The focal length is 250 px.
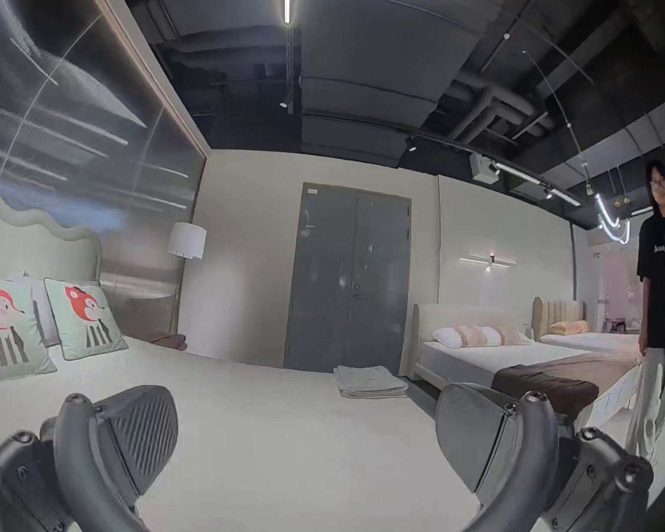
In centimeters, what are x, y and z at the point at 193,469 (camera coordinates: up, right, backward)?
(-44.0, -28.5, -35.1)

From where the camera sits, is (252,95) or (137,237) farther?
(252,95)

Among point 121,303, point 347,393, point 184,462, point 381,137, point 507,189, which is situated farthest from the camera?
point 507,189

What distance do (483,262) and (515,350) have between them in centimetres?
145.1

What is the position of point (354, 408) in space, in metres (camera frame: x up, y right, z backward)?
(-0.537, 0.091, -0.841)

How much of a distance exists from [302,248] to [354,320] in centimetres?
106.4

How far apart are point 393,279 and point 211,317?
7.428ft

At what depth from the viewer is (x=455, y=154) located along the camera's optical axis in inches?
135.24

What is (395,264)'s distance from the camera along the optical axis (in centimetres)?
305.2

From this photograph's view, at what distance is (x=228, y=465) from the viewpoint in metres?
0.405

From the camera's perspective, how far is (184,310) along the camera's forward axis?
2.622 m

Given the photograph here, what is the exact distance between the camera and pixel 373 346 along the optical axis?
289.6cm

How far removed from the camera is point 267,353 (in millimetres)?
2716

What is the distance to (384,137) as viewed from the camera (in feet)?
8.637

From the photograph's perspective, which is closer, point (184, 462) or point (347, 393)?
point (184, 462)

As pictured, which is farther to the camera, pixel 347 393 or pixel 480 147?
pixel 480 147

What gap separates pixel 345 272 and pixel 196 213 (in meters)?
2.045

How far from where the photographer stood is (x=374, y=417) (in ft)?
2.548

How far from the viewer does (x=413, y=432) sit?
2.181 ft

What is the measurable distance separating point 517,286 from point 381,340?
2.407 m

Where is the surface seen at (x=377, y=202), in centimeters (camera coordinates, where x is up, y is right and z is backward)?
(81.7, 59.3, -312.7)

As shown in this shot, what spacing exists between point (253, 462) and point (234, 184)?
3105mm

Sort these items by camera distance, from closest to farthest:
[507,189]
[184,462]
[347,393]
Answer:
[184,462], [347,393], [507,189]
